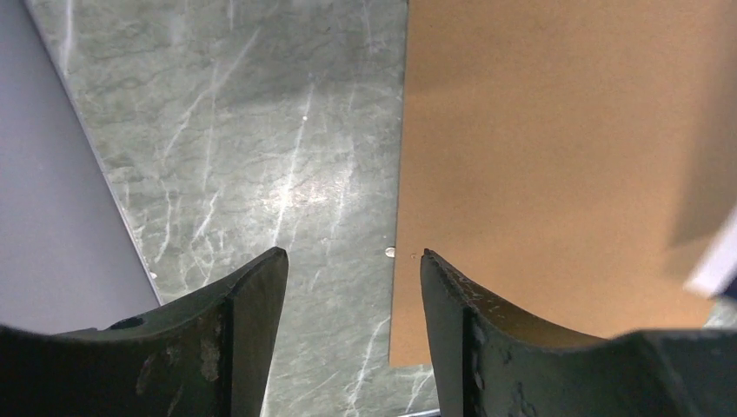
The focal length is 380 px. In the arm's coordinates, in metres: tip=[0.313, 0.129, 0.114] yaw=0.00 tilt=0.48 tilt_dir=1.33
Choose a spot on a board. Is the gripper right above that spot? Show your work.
Board: at (565, 156)
Where the gripper would land: (339, 172)
Error right in the image ≈ 0.158 m
Error up in the image ≈ 0.006 m
Image right, in the arm's axes = (cos(yaw), sin(yaw)) = (cos(0.00), sin(0.00)) = (1.000, 0.000)
Image up, in the arm's axes = (-sin(yaw), cos(yaw)) = (0.000, 1.000)
Move = error right · image right + error up · image up = 0.158 · (1.000, 0.000) + 0.006 · (0.000, 1.000) = (0.158, 0.006) m
Goal = tip + move = (0.313, 0.129) + (0.158, 0.006) = (0.471, 0.135) m
Length of the move = √(0.158² + 0.006²) = 0.158 m
Lined up (within 0.02 m)? 0.158 ≥ 0.02, so no
